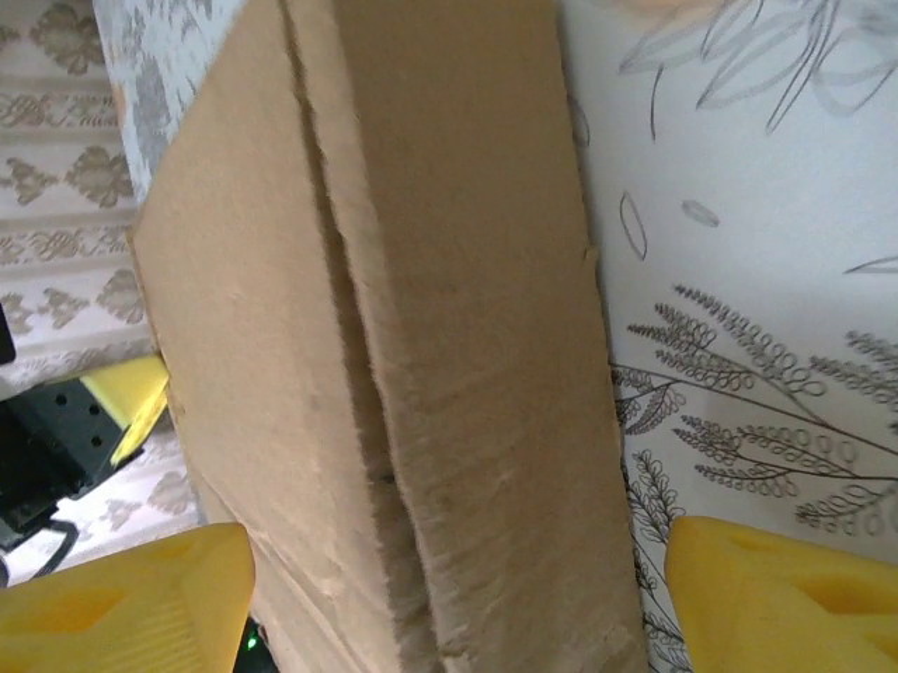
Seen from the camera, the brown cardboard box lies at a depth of 8 centimeters.
